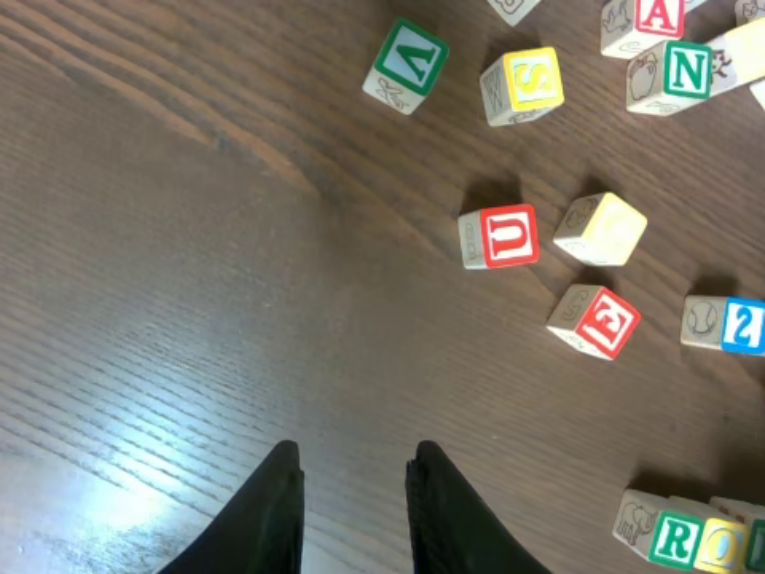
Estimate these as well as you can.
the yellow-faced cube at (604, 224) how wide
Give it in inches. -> 1.5 inches
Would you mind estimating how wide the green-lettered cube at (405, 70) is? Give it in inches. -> 1.2 inches
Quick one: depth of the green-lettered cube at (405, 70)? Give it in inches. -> 10.0 inches
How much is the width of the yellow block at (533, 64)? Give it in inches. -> 1.1 inches
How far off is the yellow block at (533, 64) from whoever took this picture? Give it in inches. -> 10.4 inches
